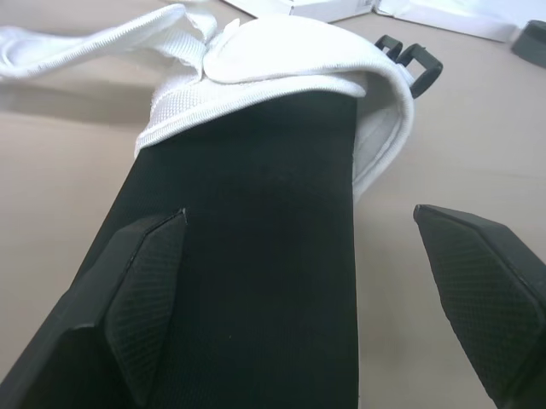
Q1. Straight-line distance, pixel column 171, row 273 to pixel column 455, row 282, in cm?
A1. Straight line: 7.0 cm.

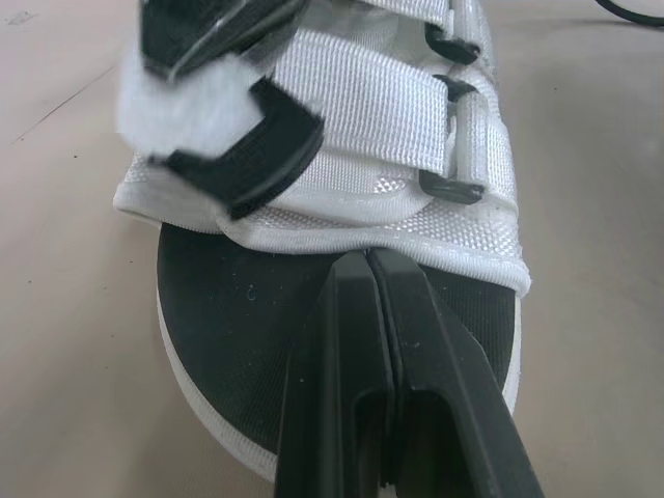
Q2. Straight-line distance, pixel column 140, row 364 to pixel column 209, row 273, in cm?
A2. Straight line: 3.2 cm.

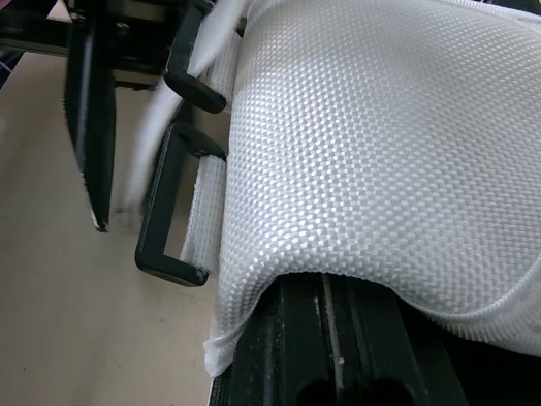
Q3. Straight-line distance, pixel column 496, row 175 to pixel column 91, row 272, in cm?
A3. Straight line: 12.8 cm.

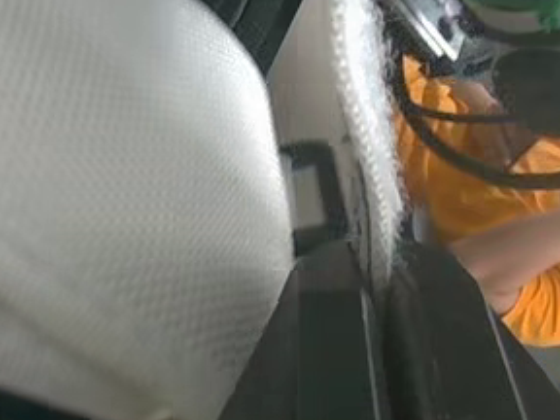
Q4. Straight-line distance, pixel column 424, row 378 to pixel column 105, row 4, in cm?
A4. Straight line: 6.7 cm.

